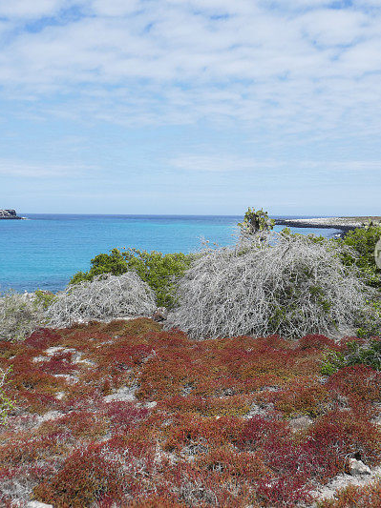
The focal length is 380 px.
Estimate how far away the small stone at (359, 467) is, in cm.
454.7
